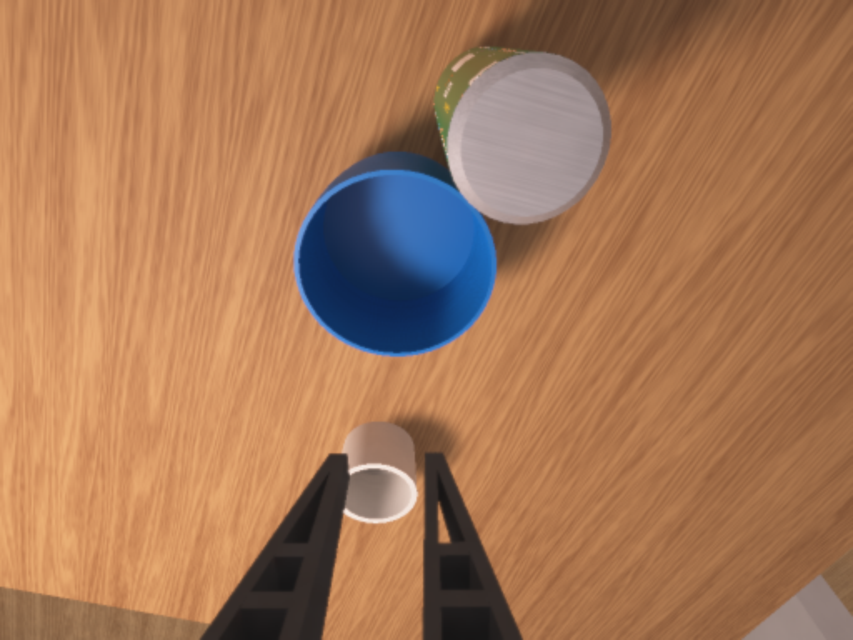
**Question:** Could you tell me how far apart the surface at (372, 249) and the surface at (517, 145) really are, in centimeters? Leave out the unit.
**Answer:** 16.5

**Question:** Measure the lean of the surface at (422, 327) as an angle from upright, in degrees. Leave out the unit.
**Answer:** 2

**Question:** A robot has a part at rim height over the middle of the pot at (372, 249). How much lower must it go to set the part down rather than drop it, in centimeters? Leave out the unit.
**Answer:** 5.8

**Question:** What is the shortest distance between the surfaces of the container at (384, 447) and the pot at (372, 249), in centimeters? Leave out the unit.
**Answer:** 10.1

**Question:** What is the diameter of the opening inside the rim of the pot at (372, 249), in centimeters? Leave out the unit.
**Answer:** 9.8

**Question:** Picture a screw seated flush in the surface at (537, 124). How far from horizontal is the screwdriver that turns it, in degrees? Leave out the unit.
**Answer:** 90

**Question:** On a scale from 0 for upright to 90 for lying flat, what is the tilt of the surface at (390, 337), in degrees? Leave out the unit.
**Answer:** 1

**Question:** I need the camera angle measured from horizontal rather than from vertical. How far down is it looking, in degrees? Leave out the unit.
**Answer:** 61

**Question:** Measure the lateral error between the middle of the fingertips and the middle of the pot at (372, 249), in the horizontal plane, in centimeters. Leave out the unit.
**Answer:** 2.3

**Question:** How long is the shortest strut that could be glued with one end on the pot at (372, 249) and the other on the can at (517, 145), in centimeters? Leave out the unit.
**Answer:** 1.0

